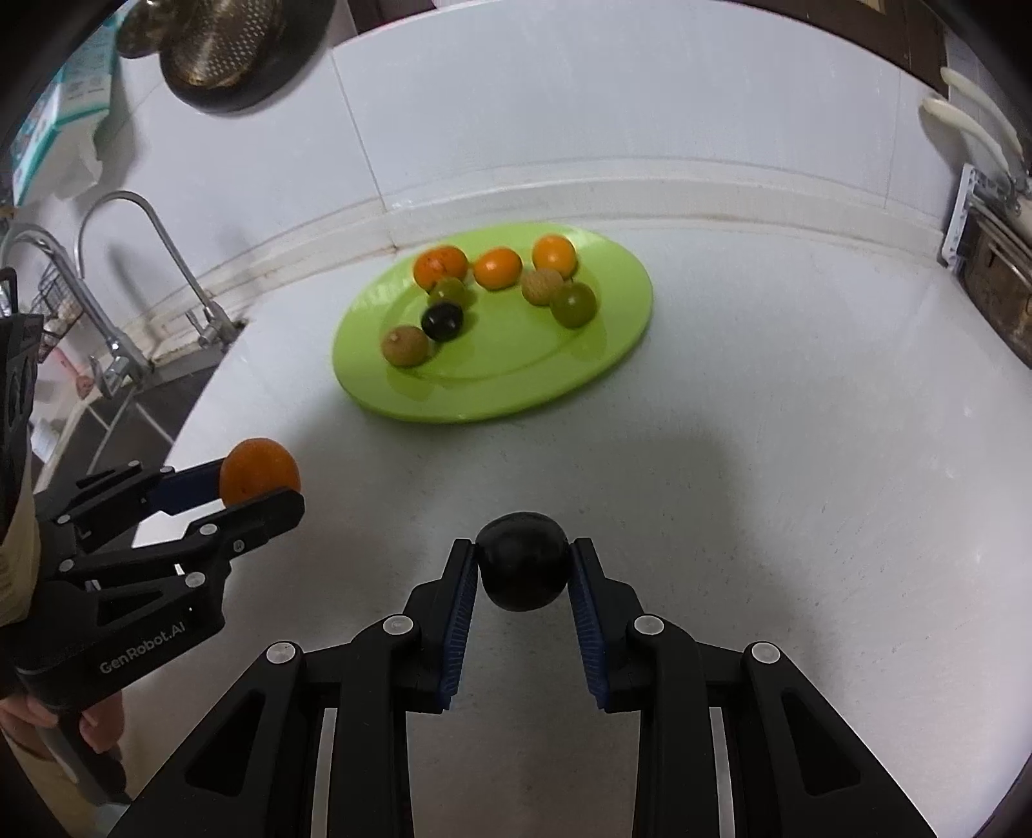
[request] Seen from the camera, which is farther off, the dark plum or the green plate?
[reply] The green plate is further.
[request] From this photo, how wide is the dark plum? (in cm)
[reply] It measures about 2.6 cm.
